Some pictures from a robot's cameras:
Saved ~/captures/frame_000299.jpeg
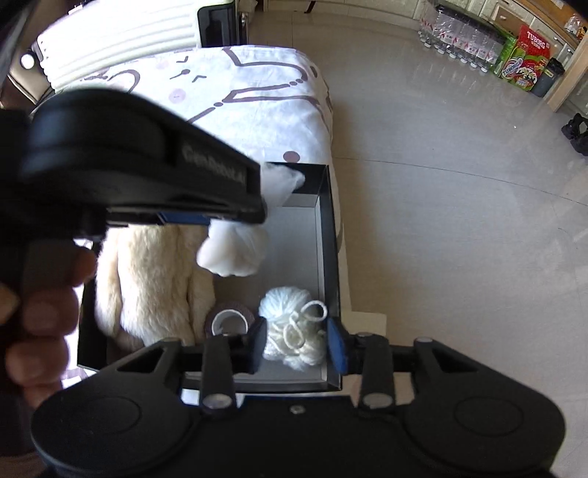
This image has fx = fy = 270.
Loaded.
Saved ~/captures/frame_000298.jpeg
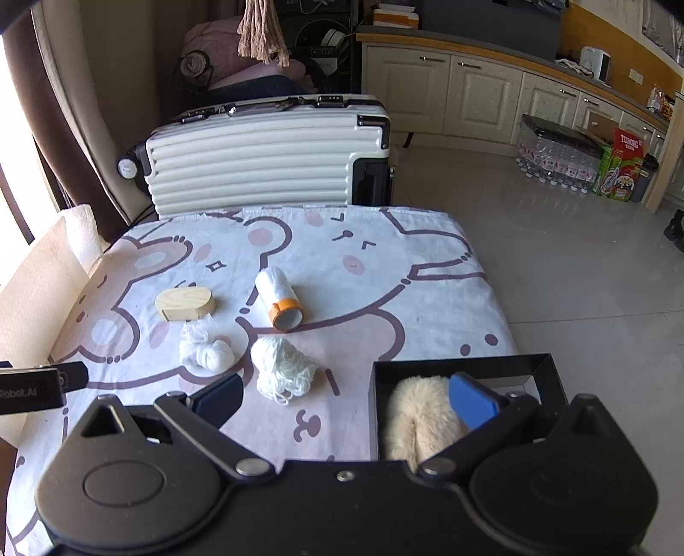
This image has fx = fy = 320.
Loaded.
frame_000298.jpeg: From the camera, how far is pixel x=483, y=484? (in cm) Pixel x=483, y=484 is at a depth of 4.9 centimetres.
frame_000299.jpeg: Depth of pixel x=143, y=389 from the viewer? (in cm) The distance from the camera to pixel x=143, y=389 comes out to 5.6 centimetres.
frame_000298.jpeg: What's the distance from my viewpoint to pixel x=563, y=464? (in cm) Pixel x=563, y=464 appears at a camera distance of 5.0 centimetres.
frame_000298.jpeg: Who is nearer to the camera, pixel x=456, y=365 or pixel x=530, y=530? Looking at pixel x=456, y=365 and pixel x=530, y=530, what sits nearer the lens is pixel x=530, y=530.
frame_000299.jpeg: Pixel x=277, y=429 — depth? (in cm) The distance from the camera to pixel x=277, y=429 is 4.9 centimetres.
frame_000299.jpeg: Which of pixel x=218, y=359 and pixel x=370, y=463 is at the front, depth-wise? Out of pixel x=218, y=359 and pixel x=370, y=463, closest to the camera is pixel x=370, y=463.
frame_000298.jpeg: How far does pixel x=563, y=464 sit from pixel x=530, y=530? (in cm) The distance separating pixel x=530, y=530 and pixel x=563, y=464 is roughly 2.1 centimetres.
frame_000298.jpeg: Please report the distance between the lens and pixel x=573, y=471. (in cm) Relative to the camera, pixel x=573, y=471 sits at a depth of 4.7 centimetres.
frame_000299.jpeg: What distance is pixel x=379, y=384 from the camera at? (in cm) The camera is separated from pixel x=379, y=384 by 6.4 centimetres.
